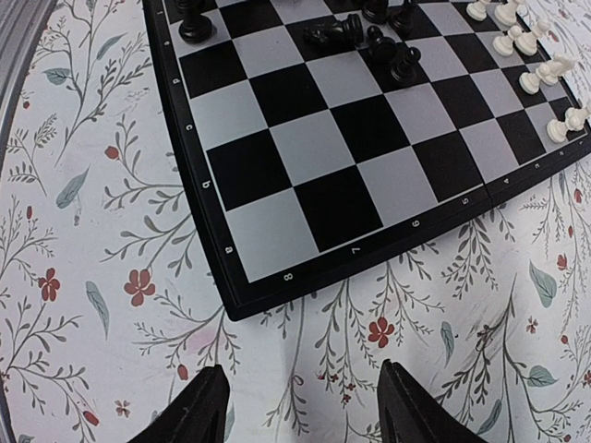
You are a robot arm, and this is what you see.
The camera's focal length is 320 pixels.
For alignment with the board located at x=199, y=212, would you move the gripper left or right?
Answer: Pretty sure it's left.
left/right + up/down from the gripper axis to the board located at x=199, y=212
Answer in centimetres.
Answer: You'd move 4cm to the left and 3cm up.
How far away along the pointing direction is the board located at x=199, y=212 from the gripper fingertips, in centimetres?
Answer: That'd be 6cm.
